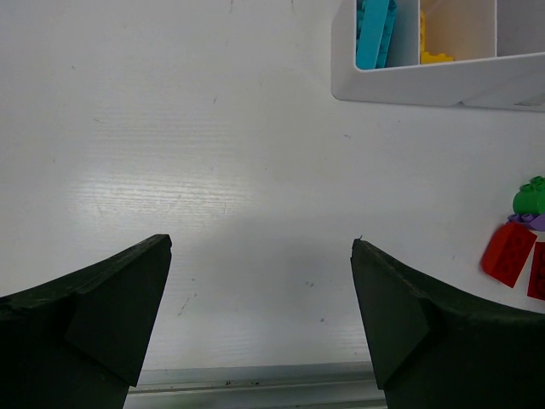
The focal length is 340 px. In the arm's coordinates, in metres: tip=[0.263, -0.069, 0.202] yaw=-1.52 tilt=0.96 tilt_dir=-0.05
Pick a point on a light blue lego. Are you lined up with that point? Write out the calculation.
Light blue lego: at (375, 19)
Going straight down, the gripper lands at: (241, 237)
Error right in the image ~ 0.108 m
Error up in the image ~ 0.186 m
Image right, in the arm's axes = (cos(yaw), sin(yaw)) = (cos(-1.52), sin(-1.52)) = (0.051, -0.999)
Image up, in the arm's axes = (-sin(yaw), cos(yaw)) = (0.999, 0.051)
Move = error right * image right + error up * image up = 0.108 * (0.051, -0.999) + 0.186 * (0.999, 0.051) = (0.191, -0.098) m
Target = tip + move = (0.263, -0.069) + (0.191, -0.098) = (0.454, -0.167) m
Distance to move = sqrt(0.191**2 + (-0.098)**2) = 0.215 m
Lined up (within 0.02 m)? 0.215 >= 0.02, so no
